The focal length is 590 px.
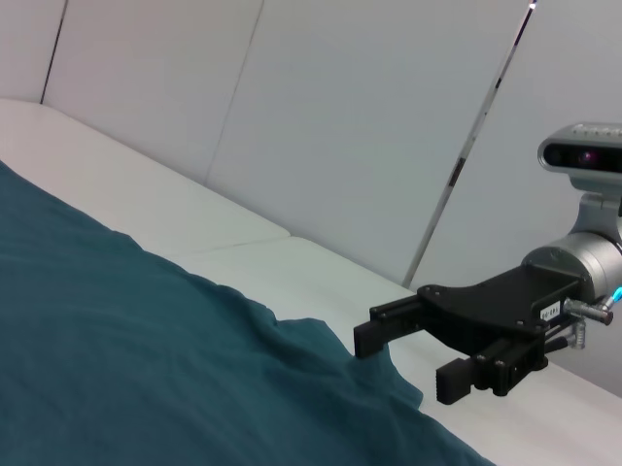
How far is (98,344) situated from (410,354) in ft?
1.106

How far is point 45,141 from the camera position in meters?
0.904

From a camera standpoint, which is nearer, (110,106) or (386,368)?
(386,368)

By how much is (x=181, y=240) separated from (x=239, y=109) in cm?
35.0

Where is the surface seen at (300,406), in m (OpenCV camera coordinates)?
(-0.003, 0.128, 0.448)

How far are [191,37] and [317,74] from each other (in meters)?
0.246

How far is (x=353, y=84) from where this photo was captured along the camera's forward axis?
35.30 inches

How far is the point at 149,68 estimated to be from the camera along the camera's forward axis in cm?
105.6

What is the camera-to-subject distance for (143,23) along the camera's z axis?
1.052 m

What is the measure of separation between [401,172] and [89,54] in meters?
0.635

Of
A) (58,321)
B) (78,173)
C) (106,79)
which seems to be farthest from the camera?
(106,79)

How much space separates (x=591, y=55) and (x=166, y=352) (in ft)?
2.108

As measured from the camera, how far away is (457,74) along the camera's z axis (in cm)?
82.9

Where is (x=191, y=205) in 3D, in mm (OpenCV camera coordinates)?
(-166, -47, 875)

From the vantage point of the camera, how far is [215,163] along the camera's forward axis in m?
1.015

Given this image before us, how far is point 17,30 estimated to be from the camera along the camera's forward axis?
104.4 centimetres

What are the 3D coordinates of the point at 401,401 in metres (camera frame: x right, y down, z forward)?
(0.079, 0.134, 0.484)

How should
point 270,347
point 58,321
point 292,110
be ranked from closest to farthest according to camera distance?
point 58,321 < point 270,347 < point 292,110

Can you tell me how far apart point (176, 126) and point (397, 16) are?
1.383 feet

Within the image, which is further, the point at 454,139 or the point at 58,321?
the point at 454,139

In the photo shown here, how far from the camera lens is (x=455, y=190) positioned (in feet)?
2.755

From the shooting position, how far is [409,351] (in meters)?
0.643

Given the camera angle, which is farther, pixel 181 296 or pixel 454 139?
pixel 454 139
